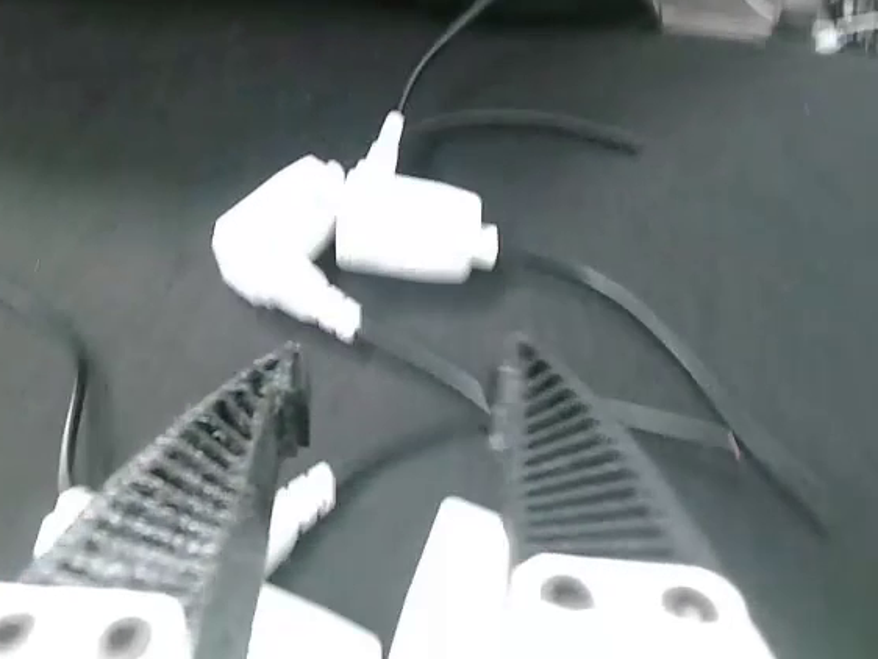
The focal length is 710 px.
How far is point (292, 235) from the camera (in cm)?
24.8
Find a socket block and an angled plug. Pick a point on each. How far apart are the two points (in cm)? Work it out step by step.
Socket block: at (410, 244), depth ≈ 25.1 cm
Angled plug: at (271, 258), depth ≈ 24.8 cm
Gap across the image ≈ 4.9 cm
Depth gap = 25.1 - 24.8 = 0.3 cm
Straight-line distance = sqrt(gap across the image^2 + depth gap^2) = sqrt(4.9^2 + 0.3^2) = 4.9 cm
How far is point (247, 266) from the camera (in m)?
0.25
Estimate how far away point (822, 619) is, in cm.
19.1
